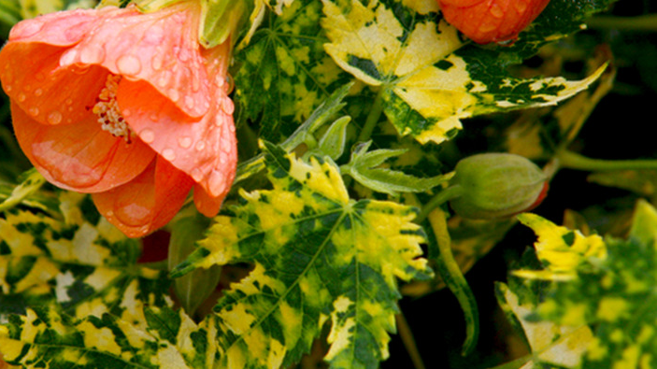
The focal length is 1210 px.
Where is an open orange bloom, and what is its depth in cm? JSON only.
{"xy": [123, 109], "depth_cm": 25.0}
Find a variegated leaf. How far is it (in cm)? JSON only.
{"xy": [311, 276], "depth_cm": 26.3}
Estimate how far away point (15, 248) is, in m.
0.320
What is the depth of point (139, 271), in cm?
32.2
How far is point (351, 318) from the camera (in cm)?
25.3
